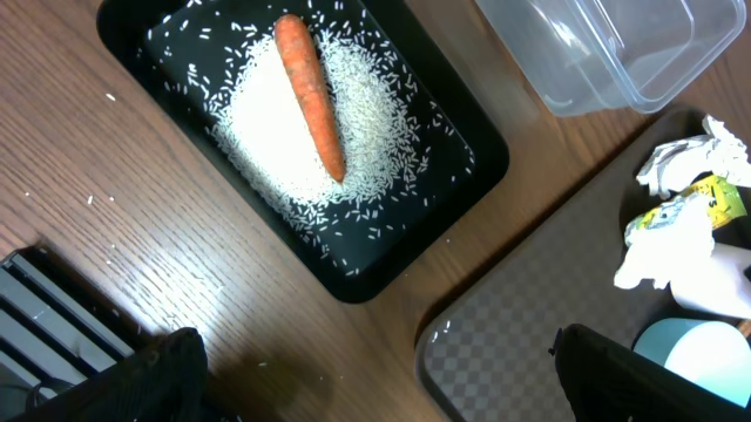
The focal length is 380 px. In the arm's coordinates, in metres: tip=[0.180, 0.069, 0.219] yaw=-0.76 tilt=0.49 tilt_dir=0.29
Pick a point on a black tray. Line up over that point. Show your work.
Black tray: at (471, 148)
Where the gripper would land: (305, 242)
Gap right in the picture ≈ 0.146 m
Gap up in the picture ≈ 0.082 m
Picture right, in the arm's axes = (cos(yaw), sin(yaw)) = (cos(-0.76), sin(-0.76)) = (0.725, -0.689)
Picture up, in the arm's axes = (-sin(yaw), cos(yaw)) = (0.689, 0.725)
Move = gap right × picture right + gap up × picture up = 0.146 × (0.725, -0.689) + 0.082 × (0.689, 0.725) = (0.162, -0.041) m
Target = tip + move = (0.180, 0.069) + (0.162, -0.041) = (0.342, 0.028) m
Distance to move = √(0.162² + (-0.041)²) = 0.167 m
Already lined up (within 0.02 m)? 0.167 ≥ 0.02, so no
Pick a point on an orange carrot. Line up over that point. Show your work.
Orange carrot: at (293, 39)
Where the gripper would land: (305, 242)
Gap right in the picture ≈ -0.012 m
Gap up in the picture ≈ 0.153 m
Picture right, in the arm's axes = (cos(yaw), sin(yaw)) = (cos(-0.76), sin(-0.76)) = (0.725, -0.689)
Picture up, in the arm's axes = (-sin(yaw), cos(yaw)) = (0.689, 0.725)
Move = gap right × picture right + gap up × picture up = -0.012 × (0.725, -0.689) + 0.153 × (0.689, 0.725) = (0.097, 0.119) m
Target = tip + move = (0.180, 0.069) + (0.097, 0.119) = (0.277, 0.188) m
Distance to move = √(0.097² + 0.119²) = 0.154 m
Already lined up (within 0.02 m)? 0.154 ≥ 0.02, so no
